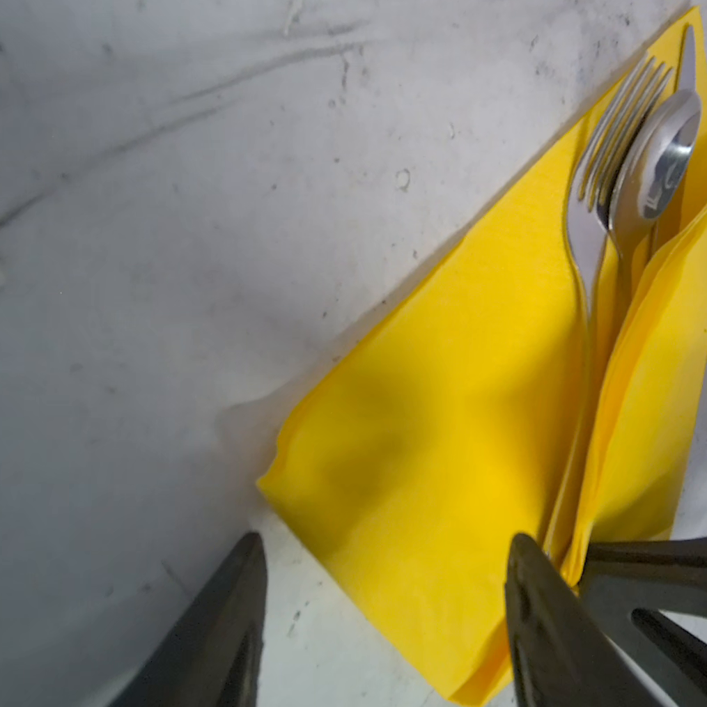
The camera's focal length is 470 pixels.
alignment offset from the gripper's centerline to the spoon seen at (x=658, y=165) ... Right by 83 mm and up by 56 mm
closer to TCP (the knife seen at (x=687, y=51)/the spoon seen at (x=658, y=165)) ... The spoon
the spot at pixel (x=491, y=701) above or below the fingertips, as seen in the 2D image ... Below
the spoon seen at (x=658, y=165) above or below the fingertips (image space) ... Above
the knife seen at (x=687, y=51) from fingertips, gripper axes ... Right by 104 mm, up by 85 mm and forward by 116 mm
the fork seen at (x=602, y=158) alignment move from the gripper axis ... Right by 64 mm and up by 59 mm
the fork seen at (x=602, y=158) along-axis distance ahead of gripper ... 78 mm
